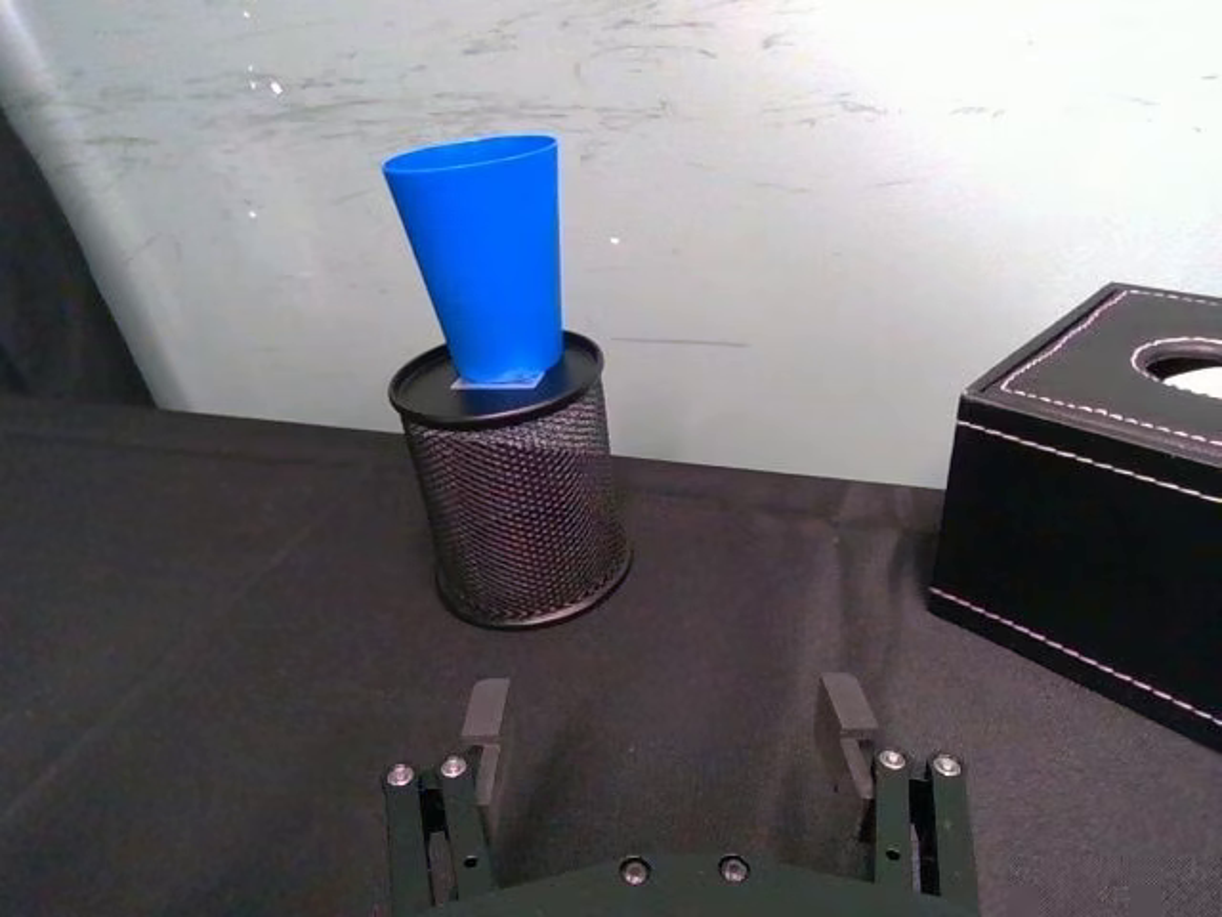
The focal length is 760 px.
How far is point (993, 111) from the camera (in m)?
0.483
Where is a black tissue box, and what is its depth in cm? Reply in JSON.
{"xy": [1093, 501], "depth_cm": 22.3}
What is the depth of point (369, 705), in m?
0.283
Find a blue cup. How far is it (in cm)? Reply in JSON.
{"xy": [487, 255], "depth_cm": 25.8}
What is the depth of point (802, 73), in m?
0.514
